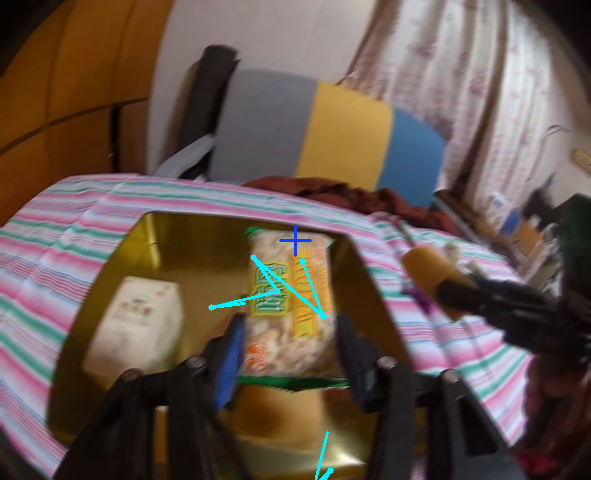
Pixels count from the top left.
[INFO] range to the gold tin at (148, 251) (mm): 256
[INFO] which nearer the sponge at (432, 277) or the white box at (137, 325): white box
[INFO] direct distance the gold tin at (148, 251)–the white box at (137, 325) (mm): 158
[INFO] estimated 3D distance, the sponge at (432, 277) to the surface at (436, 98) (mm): 1317
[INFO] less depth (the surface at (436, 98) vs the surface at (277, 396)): surface at (277, 396)
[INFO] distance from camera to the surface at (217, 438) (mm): 125
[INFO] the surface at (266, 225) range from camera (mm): 280
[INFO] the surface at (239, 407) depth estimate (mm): 120
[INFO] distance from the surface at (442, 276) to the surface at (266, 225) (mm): 206
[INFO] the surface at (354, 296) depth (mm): 260
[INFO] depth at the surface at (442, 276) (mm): 145
